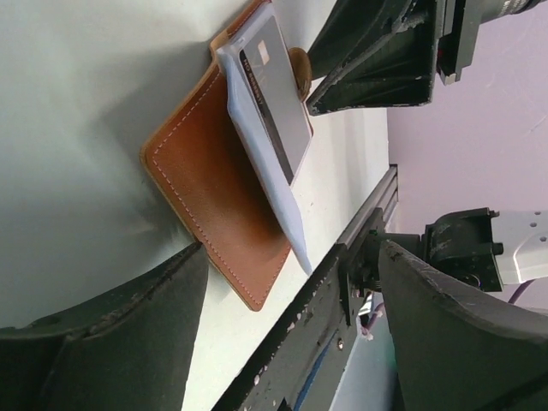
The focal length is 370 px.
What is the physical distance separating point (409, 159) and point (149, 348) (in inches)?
26.76

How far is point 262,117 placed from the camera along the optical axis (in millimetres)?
193

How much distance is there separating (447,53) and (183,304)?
0.210 m

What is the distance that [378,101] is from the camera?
24.3 cm

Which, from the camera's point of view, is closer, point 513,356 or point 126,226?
point 513,356

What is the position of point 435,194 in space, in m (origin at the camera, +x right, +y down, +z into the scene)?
(0.313, -0.021, 0.693)

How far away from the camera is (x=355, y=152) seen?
0.427 metres

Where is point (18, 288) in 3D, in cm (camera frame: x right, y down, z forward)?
(-6.8, 2.2, 10.2)

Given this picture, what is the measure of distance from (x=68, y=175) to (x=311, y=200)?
8.10 inches

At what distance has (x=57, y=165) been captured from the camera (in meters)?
0.111

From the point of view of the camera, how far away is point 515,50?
56.4cm

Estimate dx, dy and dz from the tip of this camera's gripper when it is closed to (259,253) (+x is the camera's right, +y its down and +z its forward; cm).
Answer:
(-1.5, 0.6, 4.1)

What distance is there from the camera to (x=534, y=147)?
1.951 ft

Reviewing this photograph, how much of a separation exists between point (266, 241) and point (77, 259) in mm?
99

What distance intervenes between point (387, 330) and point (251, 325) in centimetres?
49.1

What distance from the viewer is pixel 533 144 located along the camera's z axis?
594 millimetres

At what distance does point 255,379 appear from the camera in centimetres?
21.5

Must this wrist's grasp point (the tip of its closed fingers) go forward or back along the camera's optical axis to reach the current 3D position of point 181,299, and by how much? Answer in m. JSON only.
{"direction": "back", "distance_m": 0.033}

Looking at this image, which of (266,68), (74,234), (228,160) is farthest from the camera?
(266,68)

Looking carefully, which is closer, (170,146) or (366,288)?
(170,146)

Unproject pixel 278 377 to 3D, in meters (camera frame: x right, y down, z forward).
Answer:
(0.003, 0.114, 0.242)

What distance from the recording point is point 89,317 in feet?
0.255

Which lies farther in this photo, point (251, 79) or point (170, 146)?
point (251, 79)

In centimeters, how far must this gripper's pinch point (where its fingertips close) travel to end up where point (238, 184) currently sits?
4.6

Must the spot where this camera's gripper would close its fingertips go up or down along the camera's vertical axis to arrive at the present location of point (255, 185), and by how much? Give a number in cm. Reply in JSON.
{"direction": "up", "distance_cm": 2.9}

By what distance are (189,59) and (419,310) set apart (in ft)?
0.447

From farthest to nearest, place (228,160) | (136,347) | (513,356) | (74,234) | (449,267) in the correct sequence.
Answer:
(449,267)
(228,160)
(74,234)
(136,347)
(513,356)
